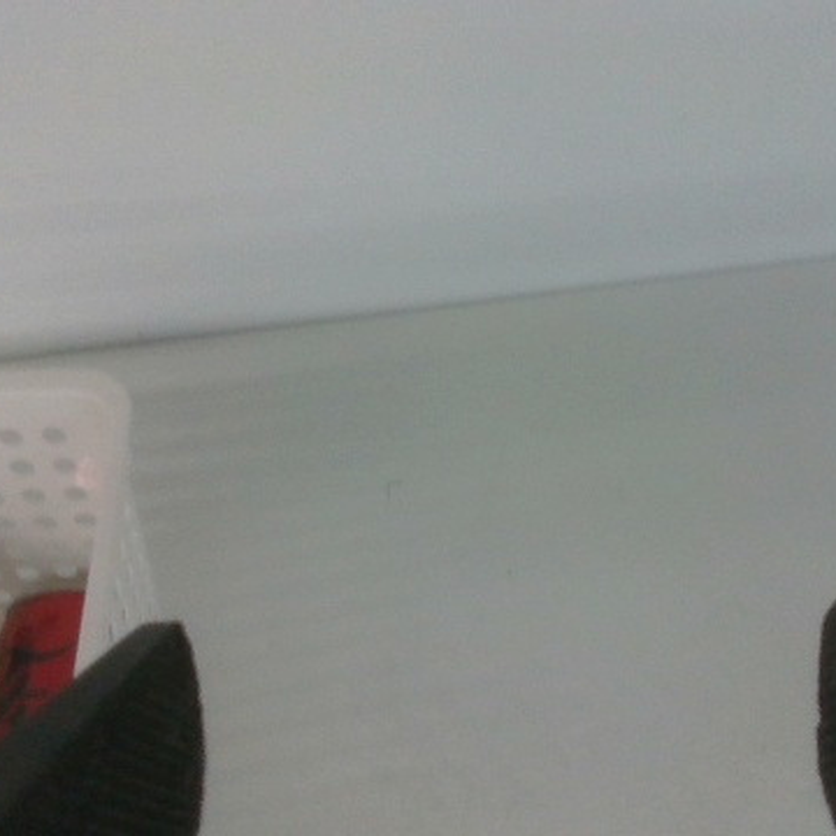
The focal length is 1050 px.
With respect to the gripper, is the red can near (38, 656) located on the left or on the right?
Left.
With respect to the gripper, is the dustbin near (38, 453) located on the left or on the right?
Left.
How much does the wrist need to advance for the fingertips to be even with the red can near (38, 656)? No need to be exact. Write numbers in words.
Twenty-four centimetres.
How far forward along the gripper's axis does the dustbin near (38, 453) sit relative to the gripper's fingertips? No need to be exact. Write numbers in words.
Twenty-five centimetres.
